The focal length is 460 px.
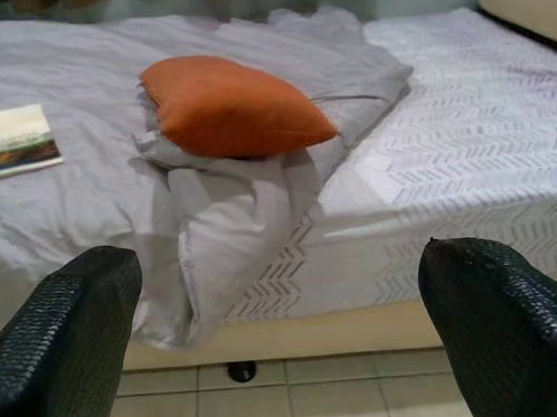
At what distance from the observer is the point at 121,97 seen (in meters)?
0.960

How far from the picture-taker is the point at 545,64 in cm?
109.6

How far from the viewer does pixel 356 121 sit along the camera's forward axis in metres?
0.801

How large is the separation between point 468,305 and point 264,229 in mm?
536

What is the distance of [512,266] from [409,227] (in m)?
0.657

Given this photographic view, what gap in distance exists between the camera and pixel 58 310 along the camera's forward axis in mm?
66

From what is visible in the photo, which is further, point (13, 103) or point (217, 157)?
point (13, 103)

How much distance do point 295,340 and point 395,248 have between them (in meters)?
0.251

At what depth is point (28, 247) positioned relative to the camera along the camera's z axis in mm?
630

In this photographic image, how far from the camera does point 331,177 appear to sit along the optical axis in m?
0.729

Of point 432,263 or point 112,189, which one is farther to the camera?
point 112,189

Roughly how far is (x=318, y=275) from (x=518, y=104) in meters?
0.564

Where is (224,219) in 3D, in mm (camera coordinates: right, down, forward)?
(-73, 16, 607)

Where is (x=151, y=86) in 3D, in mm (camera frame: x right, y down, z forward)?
(-231, -221, 819)

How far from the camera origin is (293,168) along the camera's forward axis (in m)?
0.685

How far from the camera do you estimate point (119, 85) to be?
3.314 feet

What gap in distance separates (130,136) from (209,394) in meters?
0.533

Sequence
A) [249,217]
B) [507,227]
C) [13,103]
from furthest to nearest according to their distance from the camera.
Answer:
[13,103] → [507,227] → [249,217]

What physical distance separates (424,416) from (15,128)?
971 mm

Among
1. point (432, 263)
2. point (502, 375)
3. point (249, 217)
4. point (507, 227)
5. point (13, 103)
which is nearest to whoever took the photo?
point (502, 375)

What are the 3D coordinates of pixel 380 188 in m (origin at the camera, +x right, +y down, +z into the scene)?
(0.159, -0.031, 0.721)

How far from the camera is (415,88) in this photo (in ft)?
3.367

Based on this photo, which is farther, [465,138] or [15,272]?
[465,138]
